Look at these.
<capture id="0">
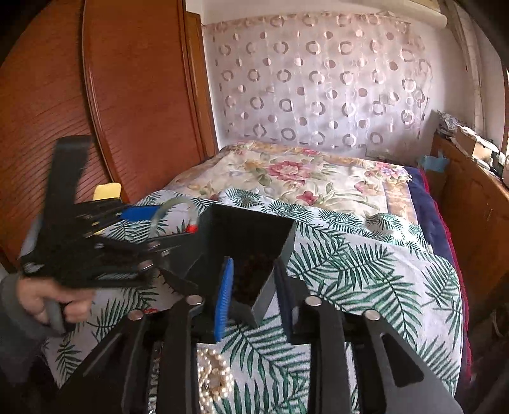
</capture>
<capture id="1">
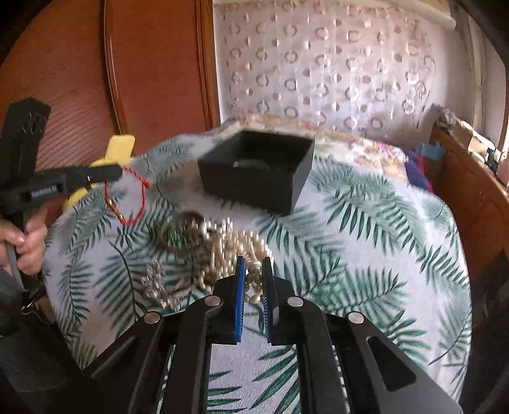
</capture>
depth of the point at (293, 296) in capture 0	8.4 centimeters.
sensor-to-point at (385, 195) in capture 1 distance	25.9 centimeters.
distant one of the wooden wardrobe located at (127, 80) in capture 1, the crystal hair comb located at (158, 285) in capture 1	The wooden wardrobe.
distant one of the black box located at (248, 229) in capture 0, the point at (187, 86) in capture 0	The point at (187, 86) in capture 0.
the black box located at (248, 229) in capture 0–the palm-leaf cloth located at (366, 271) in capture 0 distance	17.3 centimeters.
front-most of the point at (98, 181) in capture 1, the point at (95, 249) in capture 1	The point at (98, 181) in capture 1.
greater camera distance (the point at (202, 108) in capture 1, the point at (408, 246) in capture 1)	The point at (202, 108) in capture 1.
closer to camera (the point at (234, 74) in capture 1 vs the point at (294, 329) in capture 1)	The point at (294, 329) in capture 1.
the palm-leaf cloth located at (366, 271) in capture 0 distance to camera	22.3 centimeters.
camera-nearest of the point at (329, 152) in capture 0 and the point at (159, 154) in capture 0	The point at (159, 154) in capture 0.
